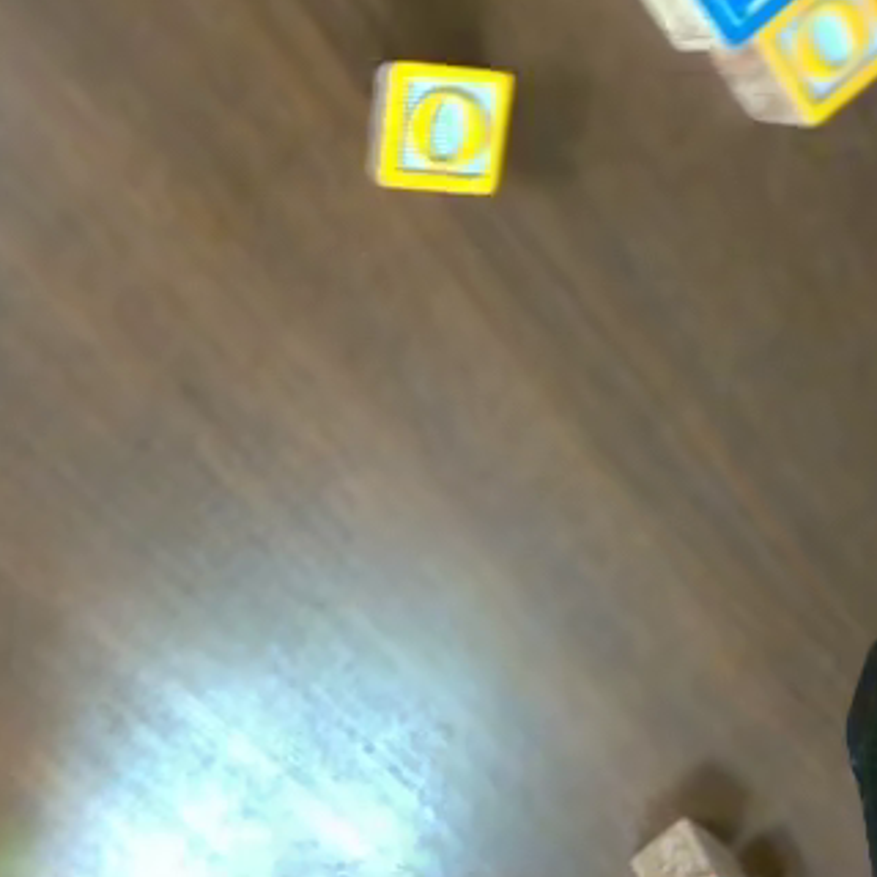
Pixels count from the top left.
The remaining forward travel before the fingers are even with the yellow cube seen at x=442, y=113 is 16 centimeters.
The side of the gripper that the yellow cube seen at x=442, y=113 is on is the right.
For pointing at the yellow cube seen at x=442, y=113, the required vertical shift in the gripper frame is up.
